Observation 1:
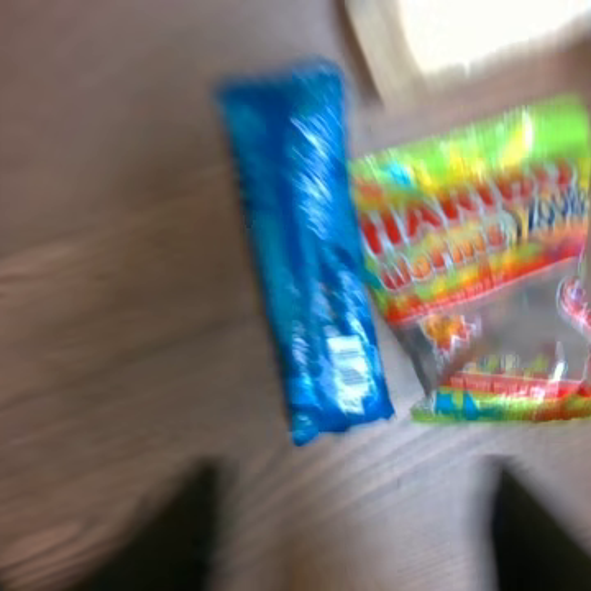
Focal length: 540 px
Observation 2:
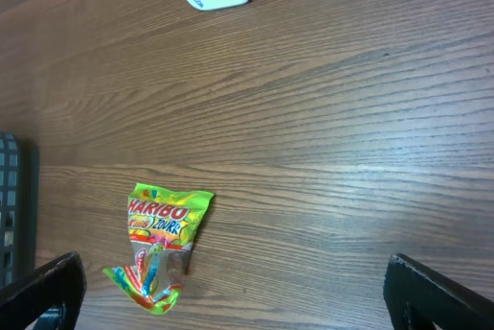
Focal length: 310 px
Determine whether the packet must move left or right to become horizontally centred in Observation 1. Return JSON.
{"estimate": "left"}
